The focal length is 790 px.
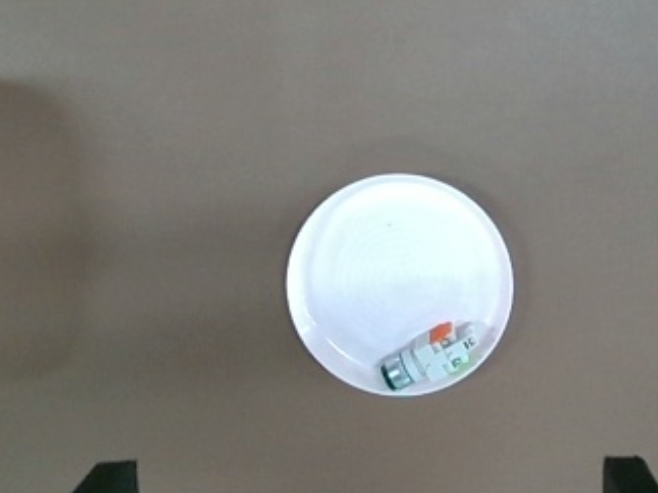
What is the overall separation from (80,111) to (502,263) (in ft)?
1.215

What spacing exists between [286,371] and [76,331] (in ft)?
0.603

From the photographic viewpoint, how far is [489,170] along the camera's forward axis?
0.631m

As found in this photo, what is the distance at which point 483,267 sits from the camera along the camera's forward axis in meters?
0.640

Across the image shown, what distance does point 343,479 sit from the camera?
2.294 feet

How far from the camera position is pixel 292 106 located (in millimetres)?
647

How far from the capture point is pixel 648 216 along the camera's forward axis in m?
0.617

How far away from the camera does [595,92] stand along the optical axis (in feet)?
1.989

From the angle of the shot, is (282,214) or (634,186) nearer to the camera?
(634,186)

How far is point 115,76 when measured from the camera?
66.5cm

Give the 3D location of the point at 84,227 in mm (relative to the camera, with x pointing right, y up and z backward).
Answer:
(-204, 18, -693)

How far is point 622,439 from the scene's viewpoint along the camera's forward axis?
0.654 m

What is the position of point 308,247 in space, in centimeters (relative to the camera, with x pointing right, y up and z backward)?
(-1.5, 0.0, -65.6)

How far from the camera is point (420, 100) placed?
2.065 ft

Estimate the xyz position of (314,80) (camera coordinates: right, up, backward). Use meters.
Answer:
(-0.011, 0.135, -0.640)

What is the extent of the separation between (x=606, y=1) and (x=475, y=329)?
0.284 meters

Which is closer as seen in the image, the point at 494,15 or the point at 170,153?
the point at 494,15

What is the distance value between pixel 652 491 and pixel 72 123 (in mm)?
626

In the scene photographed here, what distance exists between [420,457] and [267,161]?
0.283 m

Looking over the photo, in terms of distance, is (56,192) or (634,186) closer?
(634,186)

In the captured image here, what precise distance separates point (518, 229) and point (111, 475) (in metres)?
0.525
